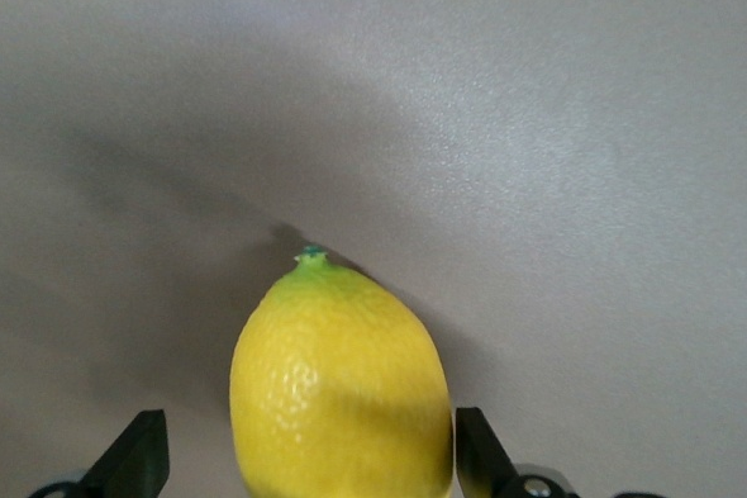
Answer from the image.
range to the small oval bright-yellow lemon at <339, 398> from gripper tips: 5.0 cm.
